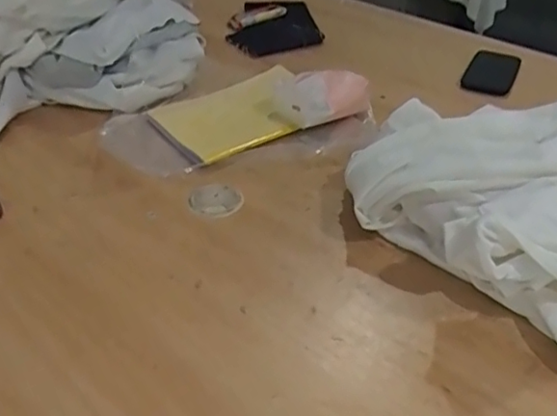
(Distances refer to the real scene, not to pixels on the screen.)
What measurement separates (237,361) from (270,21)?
74.5 centimetres

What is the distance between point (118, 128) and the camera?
0.771 metres

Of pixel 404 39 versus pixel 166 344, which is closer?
pixel 166 344

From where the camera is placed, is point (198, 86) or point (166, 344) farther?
point (198, 86)

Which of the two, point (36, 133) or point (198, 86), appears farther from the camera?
point (198, 86)

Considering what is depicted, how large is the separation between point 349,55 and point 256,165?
37.3 cm

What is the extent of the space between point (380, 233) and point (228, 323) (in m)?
0.198

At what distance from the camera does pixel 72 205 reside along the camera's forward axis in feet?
2.272

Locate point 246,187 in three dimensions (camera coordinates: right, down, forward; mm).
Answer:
(-40, -26, 708)

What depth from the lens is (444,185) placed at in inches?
22.84

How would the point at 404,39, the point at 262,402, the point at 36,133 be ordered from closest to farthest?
the point at 262,402 < the point at 36,133 < the point at 404,39

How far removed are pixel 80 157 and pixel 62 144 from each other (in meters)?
0.049

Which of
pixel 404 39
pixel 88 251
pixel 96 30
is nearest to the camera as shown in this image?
pixel 88 251

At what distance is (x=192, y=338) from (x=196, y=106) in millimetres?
443

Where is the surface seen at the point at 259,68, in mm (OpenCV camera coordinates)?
(-31, -232, 955)

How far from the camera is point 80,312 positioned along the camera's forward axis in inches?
21.92

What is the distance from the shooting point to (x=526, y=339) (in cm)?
52.8

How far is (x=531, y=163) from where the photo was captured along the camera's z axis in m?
0.615

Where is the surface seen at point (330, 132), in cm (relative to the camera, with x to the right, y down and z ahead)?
(7.1, -10.5, 79.2)

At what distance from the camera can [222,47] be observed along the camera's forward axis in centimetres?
97.5

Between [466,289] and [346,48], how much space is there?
58.4cm

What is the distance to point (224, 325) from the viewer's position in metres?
0.545

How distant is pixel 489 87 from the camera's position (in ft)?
2.998
